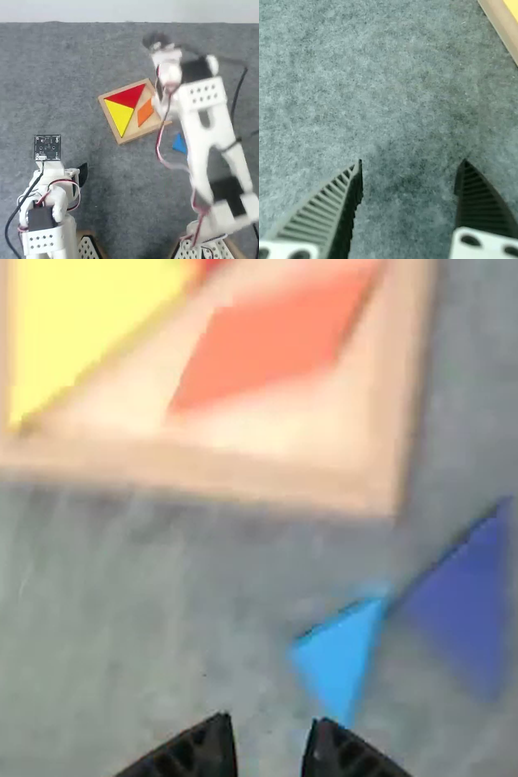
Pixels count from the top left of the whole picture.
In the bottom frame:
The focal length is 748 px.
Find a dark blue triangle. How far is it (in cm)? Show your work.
Position in the image: (465, 604)
Opposite edges: (403, 599), (507, 599)
Span in pixels = 507 - 403 = 104 px
True span ≈ 3.2 cm
Depth = focal length × true span / span in pixels = 748 × 3.2 / 104 = 23.0 cm
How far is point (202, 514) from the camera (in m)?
0.231
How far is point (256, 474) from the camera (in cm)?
22.7
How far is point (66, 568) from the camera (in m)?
0.237
